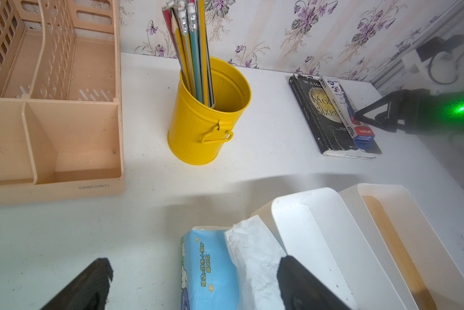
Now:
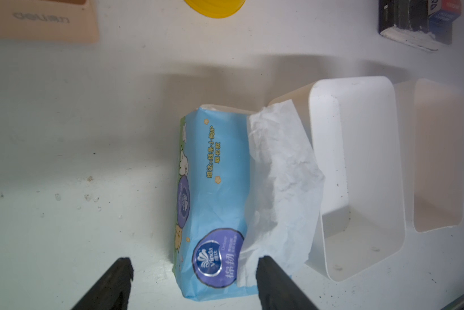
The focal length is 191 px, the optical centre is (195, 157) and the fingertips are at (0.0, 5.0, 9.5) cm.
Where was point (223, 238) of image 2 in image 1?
out of view
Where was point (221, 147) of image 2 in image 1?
[210, 258]
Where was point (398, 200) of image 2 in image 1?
[393, 293]
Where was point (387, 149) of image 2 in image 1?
[358, 243]
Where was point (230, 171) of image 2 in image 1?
[221, 278]
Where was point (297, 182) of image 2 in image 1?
[273, 282]
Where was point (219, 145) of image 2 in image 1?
[209, 257]
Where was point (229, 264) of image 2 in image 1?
out of view
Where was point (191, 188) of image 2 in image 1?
[190, 298]
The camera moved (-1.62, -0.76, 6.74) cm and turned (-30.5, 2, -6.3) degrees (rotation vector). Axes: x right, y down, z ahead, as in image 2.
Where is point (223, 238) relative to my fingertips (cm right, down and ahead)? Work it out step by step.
In image 1: out of view, so can't triangulate
Estimated depth ≈ 14.4 cm
Right of the camera ≈ 2.1 cm
Down from the camera ≈ 5.7 cm
From the fingertips = (right, down, depth) − fingertips = (2.1, 5.7, 14.4) − (0.0, 5.0, 9.5) = (2.1, 0.7, 4.9) cm
Is that point where the fingertips would close? no
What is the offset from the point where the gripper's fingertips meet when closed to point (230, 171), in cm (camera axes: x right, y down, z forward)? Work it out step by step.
In image 1: (221, 278)
Lens distortion: small, but non-square pixels can throw off triangulation
Estimated depth ≈ 14.6 cm
Right of the camera = (x − centre x) × depth ÷ focal length = (230 − 195) × 14.6 ÷ 191 = 2.7 cm
Down from the camera = (y − centre y) × depth ÷ focal length = (171 − 157) × 14.6 ÷ 191 = 1.1 cm
From the fingertips = (right, down, depth) − fingertips = (2.7, 1.1, 14.6) − (0.0, 5.0, 9.5) = (2.7, -3.9, 5.1) cm
Is that point where the fingertips would close? no
